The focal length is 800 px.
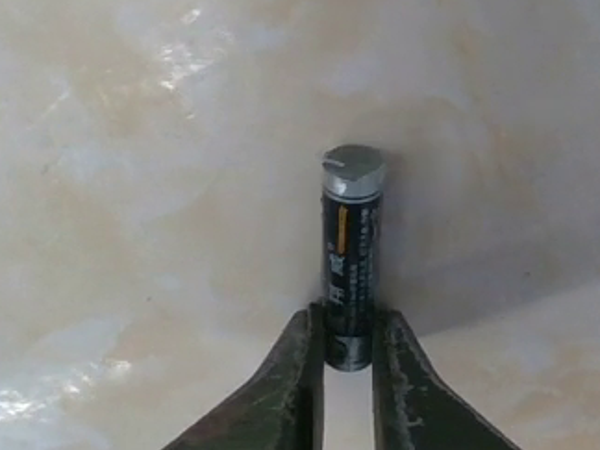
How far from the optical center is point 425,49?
4.56 inches

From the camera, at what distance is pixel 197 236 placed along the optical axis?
0.141 metres

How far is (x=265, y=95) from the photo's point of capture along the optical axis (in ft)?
0.403

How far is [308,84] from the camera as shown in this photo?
0.397 ft

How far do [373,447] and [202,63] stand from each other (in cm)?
9.2

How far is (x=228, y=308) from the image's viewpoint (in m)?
0.150

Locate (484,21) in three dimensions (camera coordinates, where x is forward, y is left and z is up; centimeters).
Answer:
(11.2, -2.6, 2.9)

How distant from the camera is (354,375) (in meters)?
0.158

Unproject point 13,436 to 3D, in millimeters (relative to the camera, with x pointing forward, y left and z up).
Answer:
(178, 61, -45)

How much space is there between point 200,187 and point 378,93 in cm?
3.4

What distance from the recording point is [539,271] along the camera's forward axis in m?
0.139

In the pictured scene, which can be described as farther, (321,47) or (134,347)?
(134,347)

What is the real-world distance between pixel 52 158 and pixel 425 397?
0.072m

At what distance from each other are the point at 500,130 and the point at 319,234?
1.40 inches

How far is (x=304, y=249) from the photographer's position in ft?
0.460

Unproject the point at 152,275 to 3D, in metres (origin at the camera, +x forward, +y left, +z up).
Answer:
(0.147, 0.026, -0.009)

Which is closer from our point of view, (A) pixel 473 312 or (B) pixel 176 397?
(A) pixel 473 312

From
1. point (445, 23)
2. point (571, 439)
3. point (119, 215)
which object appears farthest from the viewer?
point (571, 439)

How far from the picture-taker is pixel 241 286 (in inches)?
5.77

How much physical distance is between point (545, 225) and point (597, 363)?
3.7 centimetres

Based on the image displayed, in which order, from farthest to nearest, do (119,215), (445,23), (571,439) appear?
(571,439) → (119,215) → (445,23)

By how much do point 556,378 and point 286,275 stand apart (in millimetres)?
58

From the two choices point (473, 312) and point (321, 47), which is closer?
point (321, 47)
